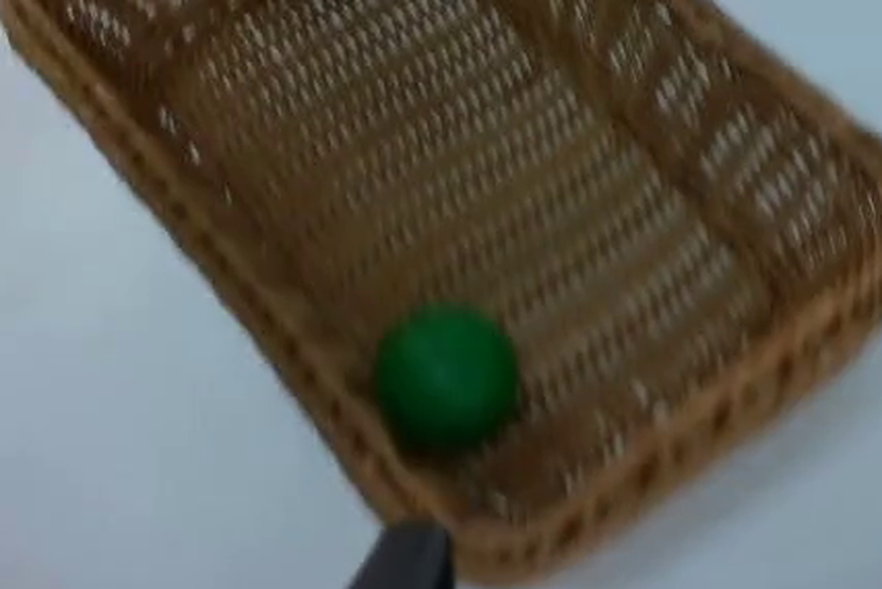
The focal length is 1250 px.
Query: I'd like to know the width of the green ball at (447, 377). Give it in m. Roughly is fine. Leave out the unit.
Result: 0.05
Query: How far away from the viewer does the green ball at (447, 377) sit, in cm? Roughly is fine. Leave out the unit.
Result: 46
